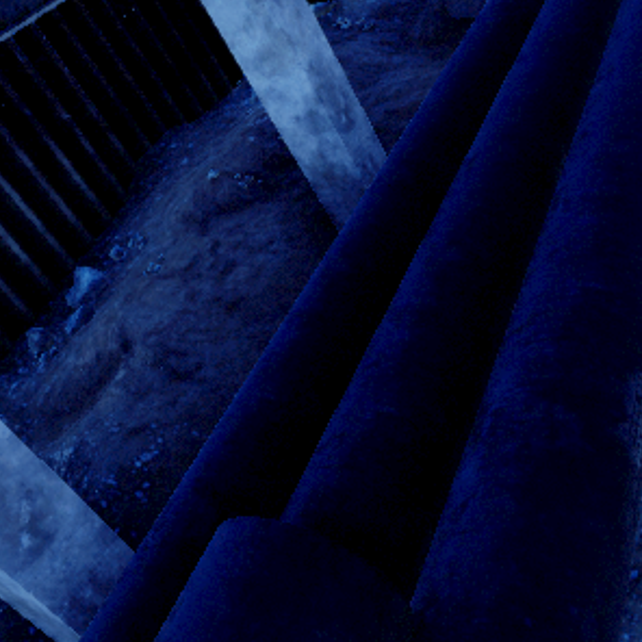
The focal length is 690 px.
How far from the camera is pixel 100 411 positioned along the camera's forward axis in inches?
248

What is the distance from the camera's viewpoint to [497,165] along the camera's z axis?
15.6 ft

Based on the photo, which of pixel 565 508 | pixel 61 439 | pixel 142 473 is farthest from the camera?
pixel 61 439

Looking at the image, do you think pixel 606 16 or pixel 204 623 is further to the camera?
pixel 606 16

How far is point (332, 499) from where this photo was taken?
9.70 feet

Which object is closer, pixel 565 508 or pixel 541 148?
pixel 565 508

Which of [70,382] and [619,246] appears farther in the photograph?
[70,382]

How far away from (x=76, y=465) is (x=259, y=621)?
4.61 metres

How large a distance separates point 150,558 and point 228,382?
328cm

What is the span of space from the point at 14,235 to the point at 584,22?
689cm

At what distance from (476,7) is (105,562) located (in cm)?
959

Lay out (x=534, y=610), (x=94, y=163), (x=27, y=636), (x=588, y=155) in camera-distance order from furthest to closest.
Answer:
(x=94, y=163), (x=27, y=636), (x=588, y=155), (x=534, y=610)

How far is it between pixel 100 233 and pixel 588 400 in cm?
851

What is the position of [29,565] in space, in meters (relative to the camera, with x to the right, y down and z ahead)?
(-1.69, 1.41, 3.76)

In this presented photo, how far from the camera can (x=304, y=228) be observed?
311 inches

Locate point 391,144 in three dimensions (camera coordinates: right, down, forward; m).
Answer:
(0.81, -2.14, 8.85)

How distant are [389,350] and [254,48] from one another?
13.8 feet

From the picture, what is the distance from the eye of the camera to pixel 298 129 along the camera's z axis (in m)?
7.10

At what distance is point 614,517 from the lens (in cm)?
252

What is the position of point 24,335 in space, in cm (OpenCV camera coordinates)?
(-384, 20, 861)

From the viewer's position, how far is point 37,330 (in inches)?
311

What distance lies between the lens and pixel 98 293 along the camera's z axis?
333 inches

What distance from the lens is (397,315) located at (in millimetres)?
3855
